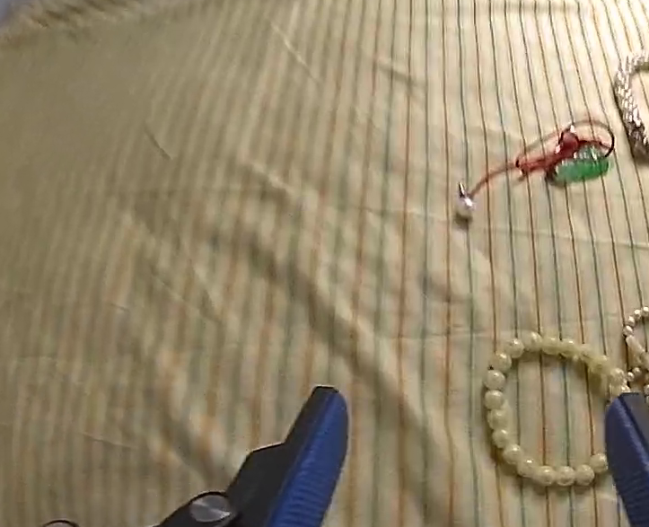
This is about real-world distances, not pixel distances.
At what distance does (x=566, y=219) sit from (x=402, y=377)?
0.102 metres

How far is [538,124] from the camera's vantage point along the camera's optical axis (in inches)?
10.00

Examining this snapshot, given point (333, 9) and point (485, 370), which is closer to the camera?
point (485, 370)

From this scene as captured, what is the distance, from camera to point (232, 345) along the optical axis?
219mm

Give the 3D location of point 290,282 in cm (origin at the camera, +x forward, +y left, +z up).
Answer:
(22.8, 1.4, -0.8)

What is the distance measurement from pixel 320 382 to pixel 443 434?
50 mm

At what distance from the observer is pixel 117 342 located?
0.740 feet

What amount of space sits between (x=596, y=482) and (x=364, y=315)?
4.38 inches

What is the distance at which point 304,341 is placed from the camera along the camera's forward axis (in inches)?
8.54

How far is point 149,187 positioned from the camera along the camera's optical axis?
259mm

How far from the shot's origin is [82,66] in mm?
308

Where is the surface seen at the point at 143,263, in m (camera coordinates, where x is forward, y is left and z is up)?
(0.241, 0.083, 0.000)

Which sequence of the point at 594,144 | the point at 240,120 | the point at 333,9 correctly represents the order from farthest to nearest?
the point at 333,9 > the point at 240,120 > the point at 594,144

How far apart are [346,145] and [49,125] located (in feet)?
0.582

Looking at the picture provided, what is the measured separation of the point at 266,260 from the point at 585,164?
0.506 feet

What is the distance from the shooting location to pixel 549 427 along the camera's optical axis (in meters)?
0.190

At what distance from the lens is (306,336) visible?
21.8 centimetres

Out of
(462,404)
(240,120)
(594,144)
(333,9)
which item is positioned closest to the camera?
(462,404)

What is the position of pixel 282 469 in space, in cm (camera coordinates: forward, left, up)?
(9.0, 0.8, -3.4)

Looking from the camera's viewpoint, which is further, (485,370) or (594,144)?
(594,144)

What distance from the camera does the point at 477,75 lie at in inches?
10.76

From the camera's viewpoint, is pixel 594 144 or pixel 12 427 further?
pixel 594 144

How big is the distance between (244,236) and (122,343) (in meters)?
0.071
